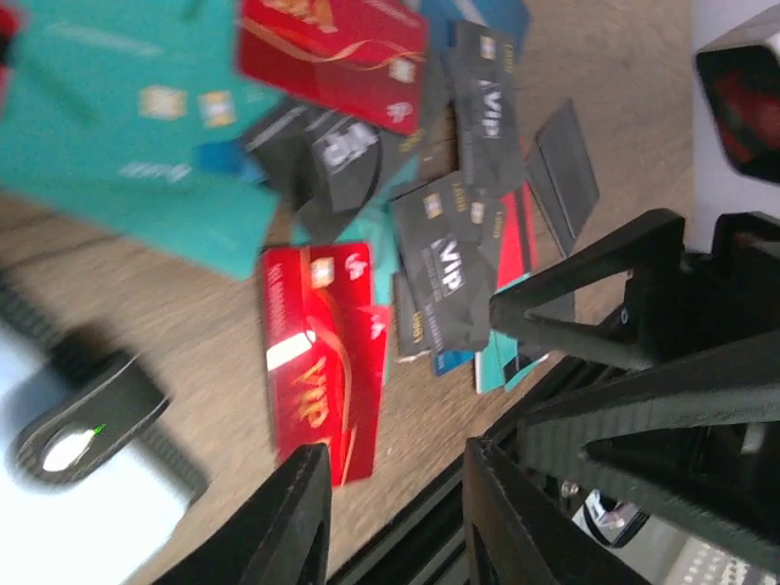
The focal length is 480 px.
Is the red VIP card @ column 347, row 55 positioned to the left or right of the gripper in this frame?
Answer:
left
Across and up/down, how far is the black VIP card @ column 483, row 51 from where the TCP is pointing? No need to be exact. Spell it out.
Answer:
two inches right; three inches up
how far till the fingertips are even with the black VIP card @ column 483, row 51
No need to be exact. Spell it out.
Answer:
nine inches
How far does the arm still need to advance before the fingertips are even with the red VIP card @ column 347, row 55? No need to be exact. Spell it out.
Answer:
six inches
